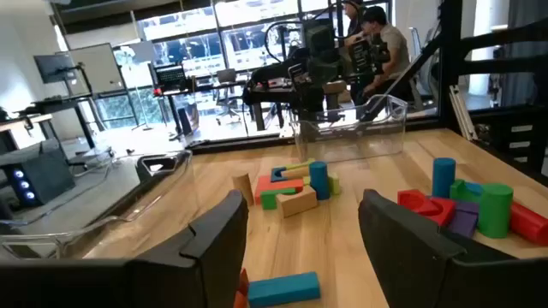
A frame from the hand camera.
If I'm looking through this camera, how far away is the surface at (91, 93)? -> 3194 millimetres or so.
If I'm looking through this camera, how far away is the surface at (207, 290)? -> 62 millimetres or so.
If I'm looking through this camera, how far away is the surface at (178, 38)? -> 3172 millimetres or so.
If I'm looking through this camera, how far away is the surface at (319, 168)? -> 436 millimetres or so.
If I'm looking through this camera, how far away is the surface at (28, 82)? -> 3208 millimetres or so.
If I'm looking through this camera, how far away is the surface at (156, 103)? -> 3298 millimetres or so.
